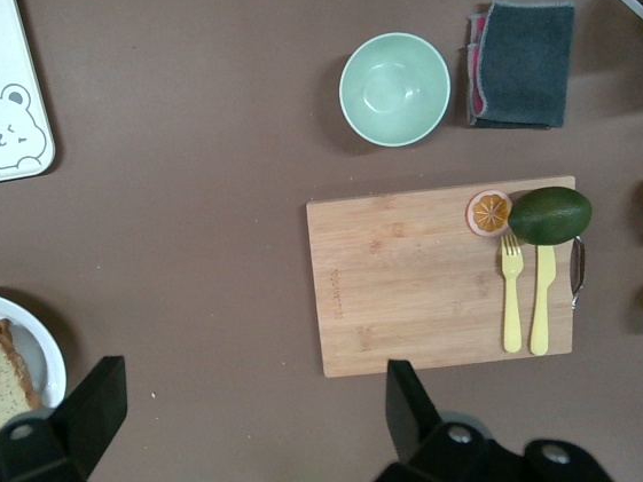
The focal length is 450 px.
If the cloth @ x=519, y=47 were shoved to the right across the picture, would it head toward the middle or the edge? the edge
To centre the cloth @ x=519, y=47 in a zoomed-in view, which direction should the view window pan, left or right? right
